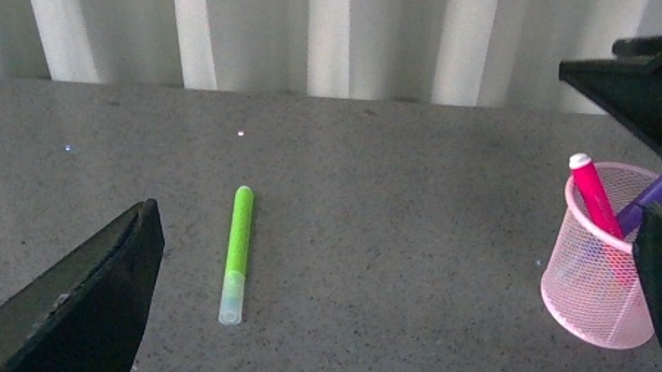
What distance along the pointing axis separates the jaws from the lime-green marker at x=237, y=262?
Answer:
246 millimeters or so.
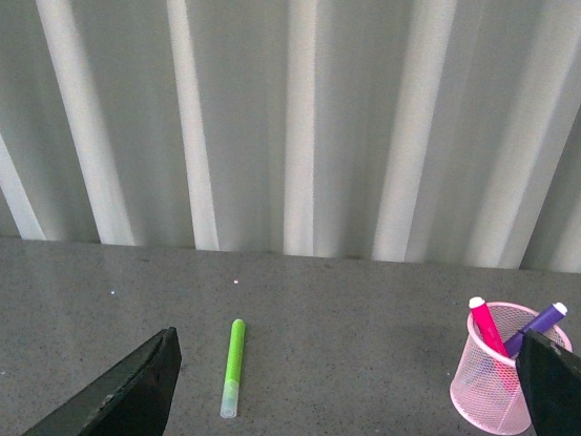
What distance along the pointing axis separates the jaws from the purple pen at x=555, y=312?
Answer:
231 millimeters or so.
